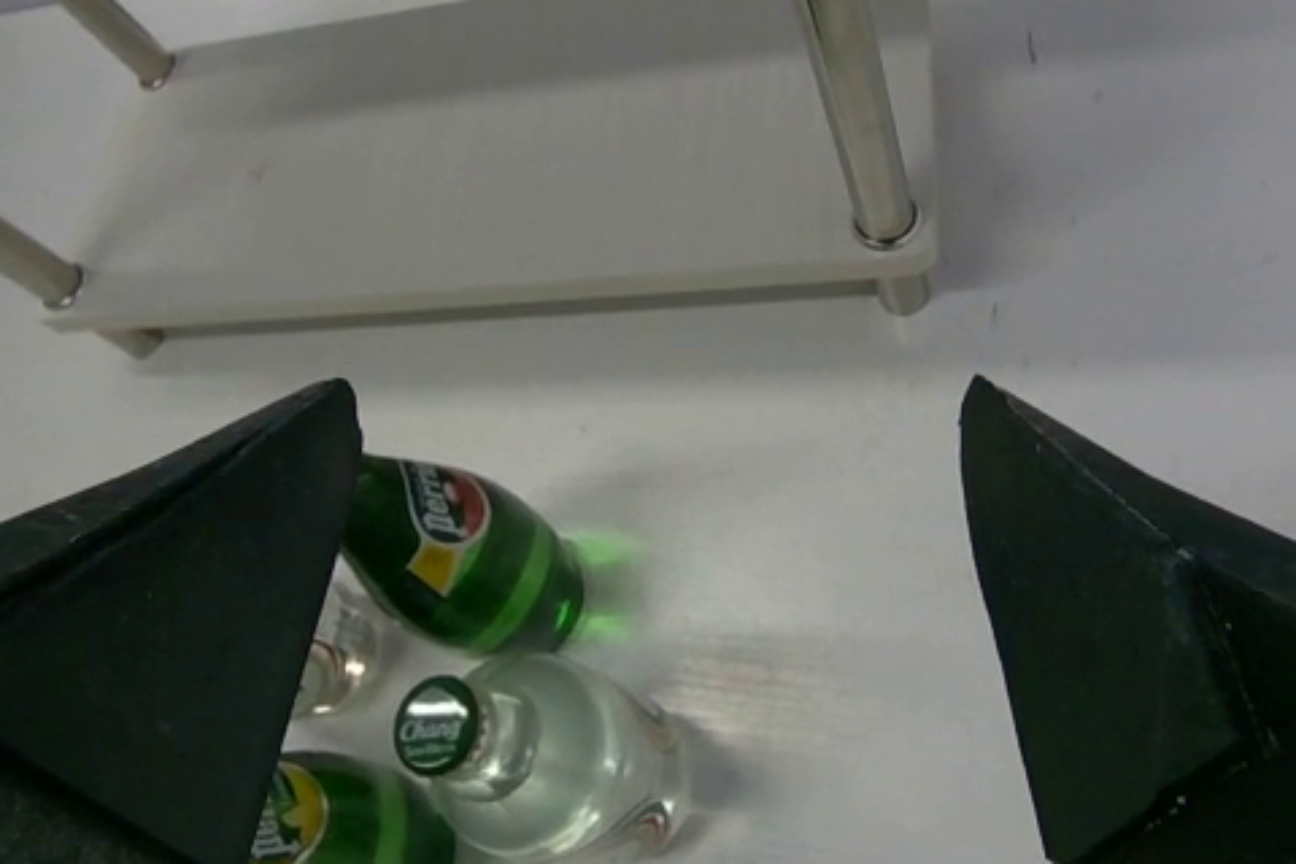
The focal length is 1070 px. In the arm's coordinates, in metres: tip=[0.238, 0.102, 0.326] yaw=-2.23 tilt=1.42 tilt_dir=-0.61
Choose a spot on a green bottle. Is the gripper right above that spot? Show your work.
Green bottle: at (449, 552)
Spot straight below the gripper: (933, 729)
Offset right in the picture ≈ -0.156 m
Offset up in the picture ≈ 0.051 m
Picture right, in the arm's axes = (cos(yaw), sin(yaw)) = (cos(-2.23), sin(-2.23)) = (-0.612, -0.790)
Picture up, in the arm's axes = (-sin(yaw), cos(yaw)) = (0.790, -0.612)
Move = offset right × picture right + offset up × picture up = -0.156 × (-0.612, -0.790) + 0.051 × (0.790, -0.612) = (0.136, 0.092) m
Target = tip + move = (0.238, 0.102) + (0.136, 0.092) = (0.374, 0.194) m
Length of the move = √(0.136² + 0.092²) = 0.164 m
Lined up (within 0.02 m)? 0.164 ≥ 0.02, so no
